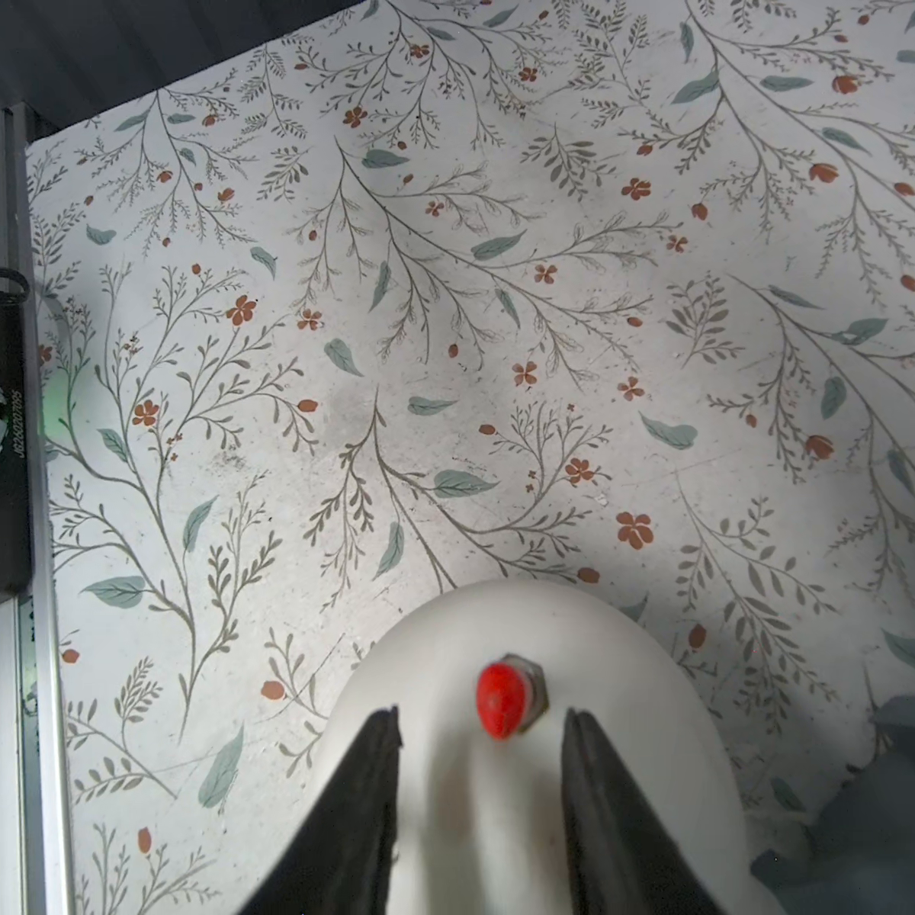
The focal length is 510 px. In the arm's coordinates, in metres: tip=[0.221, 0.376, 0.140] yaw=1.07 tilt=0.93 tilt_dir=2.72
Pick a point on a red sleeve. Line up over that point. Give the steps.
Red sleeve: pixel (499, 701)
Where the gripper would land: (493, 740)
Offset right in the image ≈ 0.002 m
Offset up in the image ≈ 0.005 m
Image right, in the arm's axes = (cos(yaw), sin(yaw)) = (cos(1.07), sin(1.07)) = (0.480, 0.877)
Image up, in the arm's axes = (-sin(yaw), cos(yaw)) = (-0.877, 0.480)
Move = offset right × image right + offset up × image up = 0.002 × (0.480, 0.877) + 0.005 × (-0.877, 0.480) = (-0.003, 0.004) m
Target = tip + move = (0.221, 0.376) + (-0.003, 0.004) = (0.218, 0.380) m
Distance to move = √((-0.003)² + 0.004²) = 0.005 m
Lined up before the move (within 0.02 m)? 0.005 < 0.02, so yes
